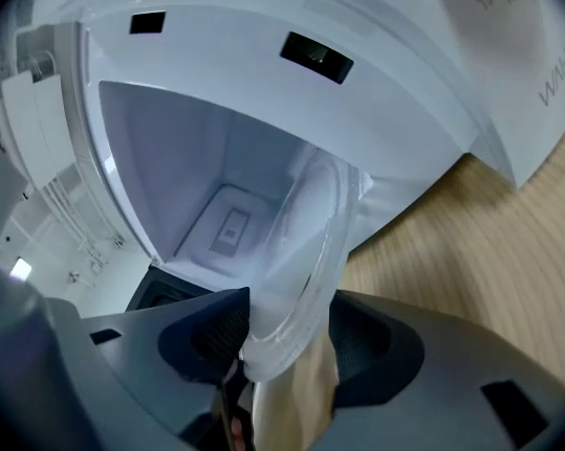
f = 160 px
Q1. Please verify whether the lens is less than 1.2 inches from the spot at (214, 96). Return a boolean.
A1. False

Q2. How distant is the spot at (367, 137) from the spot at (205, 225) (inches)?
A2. About 13.7 inches

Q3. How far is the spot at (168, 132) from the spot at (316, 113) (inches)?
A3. About 6.9 inches

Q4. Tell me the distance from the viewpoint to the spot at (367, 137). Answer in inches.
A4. About 2.1 inches

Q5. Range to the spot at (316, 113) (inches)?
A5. About 2.0 inches

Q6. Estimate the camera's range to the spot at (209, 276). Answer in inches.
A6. About 10.6 inches

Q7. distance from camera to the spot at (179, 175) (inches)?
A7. About 8.0 inches

